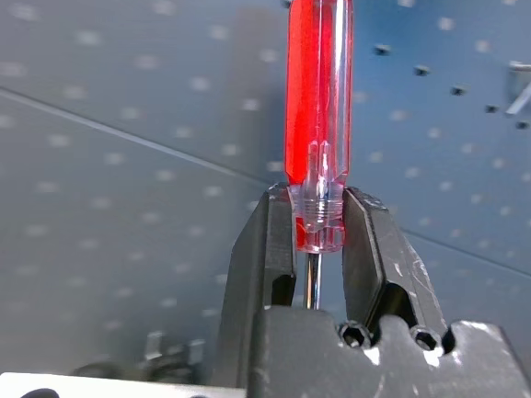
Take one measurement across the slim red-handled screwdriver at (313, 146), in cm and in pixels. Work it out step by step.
Physical span ~ 2.2 cm
Edges: (286, 146), (349, 148)
Span in pixels = sqrt((349 - 286)**2 + (148 - 146)**2) = 63 px
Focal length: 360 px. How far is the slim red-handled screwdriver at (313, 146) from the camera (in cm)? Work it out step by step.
Distance from the camera = focal length * physical span / span in pixels = 360 * 2.2 / 63 = 12.6 cm
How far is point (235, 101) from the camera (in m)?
0.182
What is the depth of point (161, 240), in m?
0.195
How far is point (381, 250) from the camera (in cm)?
8.9
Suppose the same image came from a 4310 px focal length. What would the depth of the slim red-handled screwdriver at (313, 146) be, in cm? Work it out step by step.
Distance from the camera = focal length * physical span / span in pixels = 4310 * 2.2 / 63 = 150.5 cm
